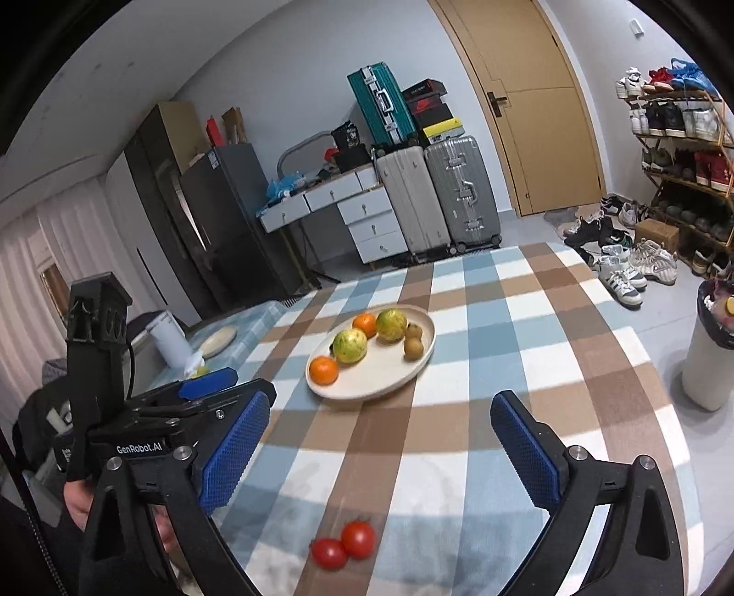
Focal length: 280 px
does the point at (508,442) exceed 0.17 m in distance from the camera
no
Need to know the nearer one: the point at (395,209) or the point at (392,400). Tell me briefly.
The closer one is the point at (392,400).
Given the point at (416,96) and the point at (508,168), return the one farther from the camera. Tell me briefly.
The point at (508,168) is further away.
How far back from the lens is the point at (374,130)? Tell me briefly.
1.6 m from the camera.
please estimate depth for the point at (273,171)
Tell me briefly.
Around 2.2 m.
